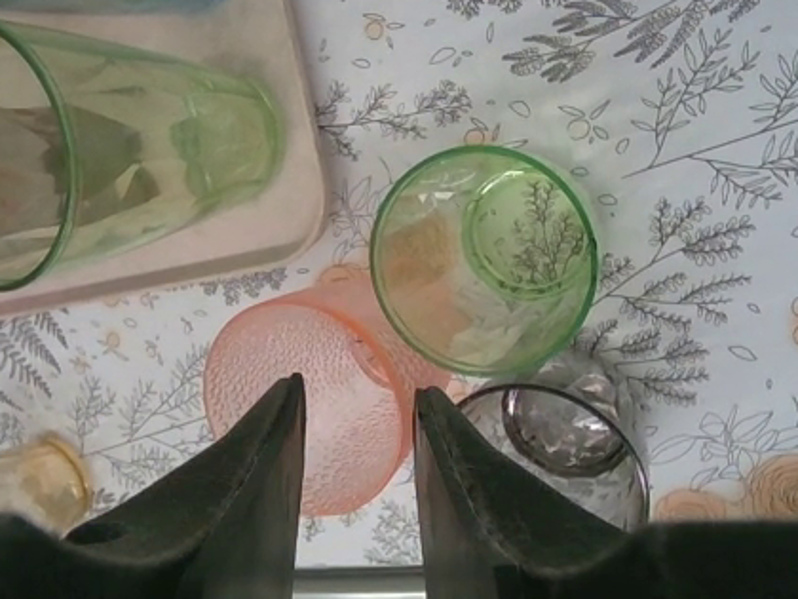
how far the tray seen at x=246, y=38 from gripper fingers
[1] 95.1 cm [2] 23.4 cm [3] 11.6 cm [4] 47.2 cm
-> [2]
what depth is the floral table cloth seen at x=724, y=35 at
[1] 9.0 cm [2] 12.8 cm [3] 25.9 cm [4] 18.2 cm
-> [3]
Which way to the floral table cloth from the tool tip, left or right?
[1] left [2] right
-> [2]
